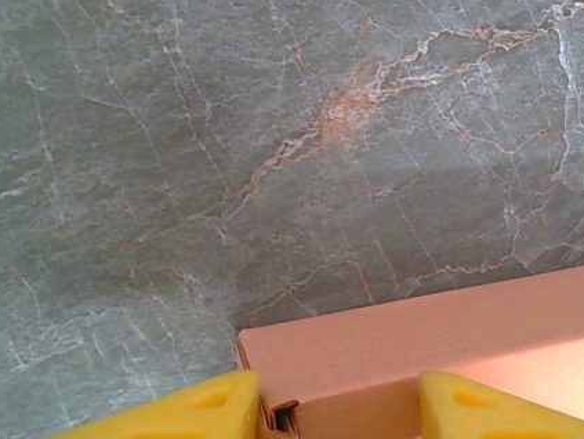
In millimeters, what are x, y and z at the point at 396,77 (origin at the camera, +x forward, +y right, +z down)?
(125, 25, -33)

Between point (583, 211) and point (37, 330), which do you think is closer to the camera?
point (37, 330)

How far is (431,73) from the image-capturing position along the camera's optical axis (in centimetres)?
12.7

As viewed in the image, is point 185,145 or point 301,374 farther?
point 185,145

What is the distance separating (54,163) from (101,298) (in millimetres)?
30

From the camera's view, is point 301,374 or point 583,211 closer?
point 301,374

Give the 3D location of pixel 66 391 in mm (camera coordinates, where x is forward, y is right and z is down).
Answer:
(120, -48, 36)

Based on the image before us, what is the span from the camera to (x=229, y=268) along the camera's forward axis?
124 millimetres

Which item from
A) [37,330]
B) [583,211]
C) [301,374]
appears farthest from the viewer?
[583,211]

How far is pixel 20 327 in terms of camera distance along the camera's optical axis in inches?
4.56

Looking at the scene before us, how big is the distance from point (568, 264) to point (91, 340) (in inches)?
4.80

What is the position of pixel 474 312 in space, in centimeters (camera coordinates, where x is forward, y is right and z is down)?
(11.8, 4.0, 2.0)

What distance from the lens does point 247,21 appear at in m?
0.116

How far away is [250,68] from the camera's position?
4.63 inches

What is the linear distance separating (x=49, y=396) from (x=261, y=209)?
0.060 meters

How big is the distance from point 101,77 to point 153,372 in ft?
0.210

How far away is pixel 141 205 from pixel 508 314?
8.2 cm

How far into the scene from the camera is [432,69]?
127 mm

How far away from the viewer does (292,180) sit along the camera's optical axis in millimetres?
124

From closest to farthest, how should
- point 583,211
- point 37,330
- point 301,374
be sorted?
1. point 301,374
2. point 37,330
3. point 583,211

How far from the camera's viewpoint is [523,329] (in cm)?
10.6

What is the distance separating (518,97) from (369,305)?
6.5 cm

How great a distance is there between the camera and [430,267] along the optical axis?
13.5 cm
